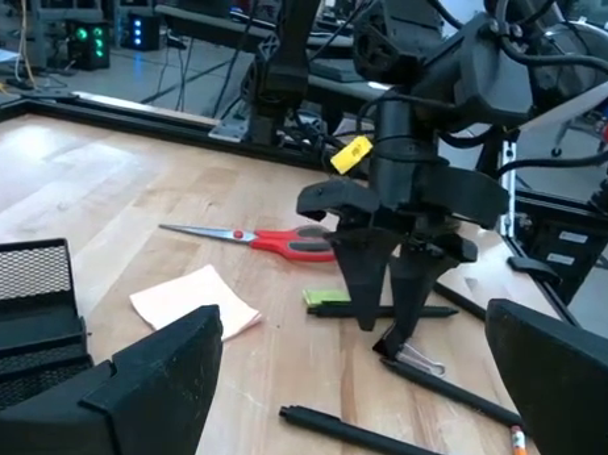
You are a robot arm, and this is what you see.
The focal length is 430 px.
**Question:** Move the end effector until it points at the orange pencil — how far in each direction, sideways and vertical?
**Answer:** 12.4 cm to the right / 16.1 cm down

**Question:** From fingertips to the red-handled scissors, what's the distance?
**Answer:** Approx. 32.9 cm

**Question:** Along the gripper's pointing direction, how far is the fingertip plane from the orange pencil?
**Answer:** Approx. 12.1 cm

